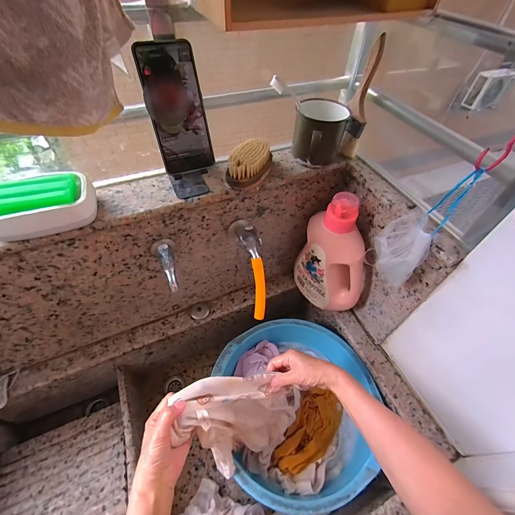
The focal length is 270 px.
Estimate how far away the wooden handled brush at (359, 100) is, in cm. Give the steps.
Opposite edges: (382, 33), (351, 158)
Actual span parallel to the image plane ≈ 23.7 cm
Span in the image = √((382 - 351)² + (158 - 33)²) = 129 px
Depth = focal length · actual span / span in the image = 270 · 23.7 / 129 = 49.6 cm
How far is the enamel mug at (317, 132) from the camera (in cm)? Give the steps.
Opposite edges: (320, 98), (320, 166)
Actual span parallel to the image plane ≈ 12.6 cm
Span in the image = 166 - 98 = 68 px
Depth = focal length · actual span / span in the image = 270 · 12.6 / 68 = 50.0 cm
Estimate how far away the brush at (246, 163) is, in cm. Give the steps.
Opposite edges: (249, 139), (249, 187)
Actual span parallel to the image plane ≈ 8.4 cm
Span in the image = 187 - 139 = 48 px
Depth = focal length · actual span / span in the image = 270 · 8.4 / 48 = 47.2 cm
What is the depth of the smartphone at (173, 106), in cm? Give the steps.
Opposite edges: (159, 40), (187, 173)
Actual span parallel to the image plane ≈ 19.3 cm
Span in the image = √((187 - 159)² + (173 - 40)²) = 136 px
Depth = focal length · actual span / span in the image = 270 · 19.3 / 136 = 38.3 cm
